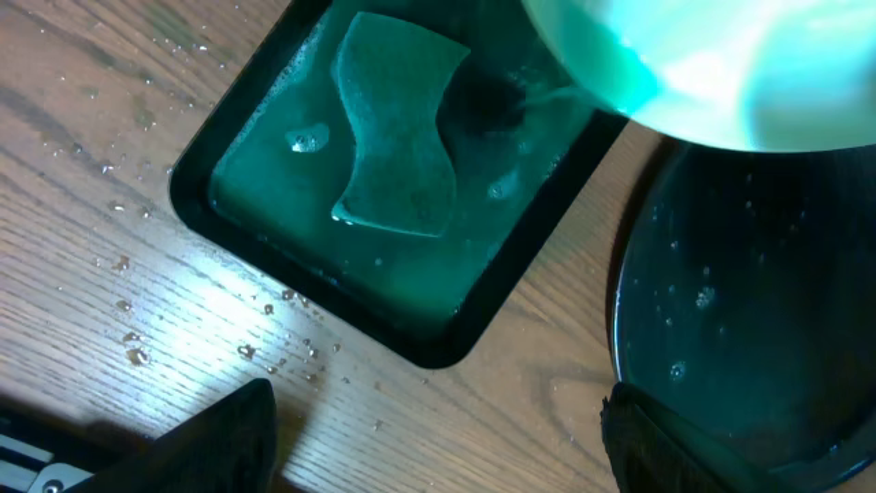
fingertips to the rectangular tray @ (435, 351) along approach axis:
162 mm
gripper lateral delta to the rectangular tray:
left: 3 mm
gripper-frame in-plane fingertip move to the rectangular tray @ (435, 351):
left: 3 mm, then down: 118 mm
